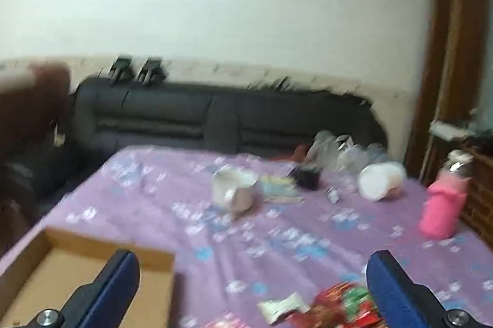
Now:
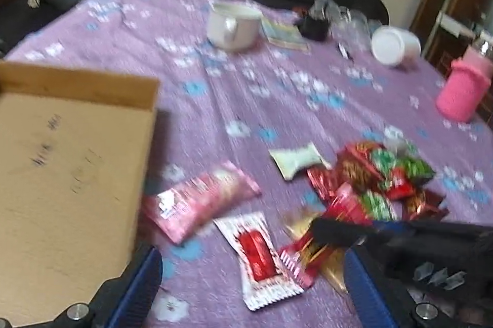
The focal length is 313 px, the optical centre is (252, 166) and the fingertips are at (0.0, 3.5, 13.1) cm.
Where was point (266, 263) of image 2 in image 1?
out of view
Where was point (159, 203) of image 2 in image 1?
out of view
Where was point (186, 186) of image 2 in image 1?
out of view
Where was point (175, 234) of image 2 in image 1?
out of view
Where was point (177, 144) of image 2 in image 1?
[191, 300]
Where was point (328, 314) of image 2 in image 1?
out of view
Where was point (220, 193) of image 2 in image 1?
out of view
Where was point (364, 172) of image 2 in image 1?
[331, 313]
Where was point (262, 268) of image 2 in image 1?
out of view
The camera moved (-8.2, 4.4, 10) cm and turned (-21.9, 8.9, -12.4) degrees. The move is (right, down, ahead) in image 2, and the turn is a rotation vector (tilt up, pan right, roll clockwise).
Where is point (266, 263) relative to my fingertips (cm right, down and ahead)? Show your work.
Match in image 1: out of view, so can't triangulate
Estimated depth ~ 20.0 cm
Right of the camera ~ 0.9 cm
Down from the camera ~ 6.4 cm
From the fingertips = (right, down, depth) - fingertips = (0.9, 6.4, 20.0) - (0.0, 3.5, 13.1) = (0.9, 2.9, 6.9) cm
Would closing now pinch that exact spot? no
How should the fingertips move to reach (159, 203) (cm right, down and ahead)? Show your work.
Match in image 1: out of view, so can't triangulate
Estimated depth ~ 20.3 cm
Right of the camera ~ -6.3 cm
Down from the camera ~ 2.6 cm
From the fingertips = (right, down, depth) - fingertips = (-6.3, 2.6, 20.3) - (0.0, 3.5, 13.1) = (-6.3, -0.9, 7.2) cm
Would closing now pinch that exact spot? no
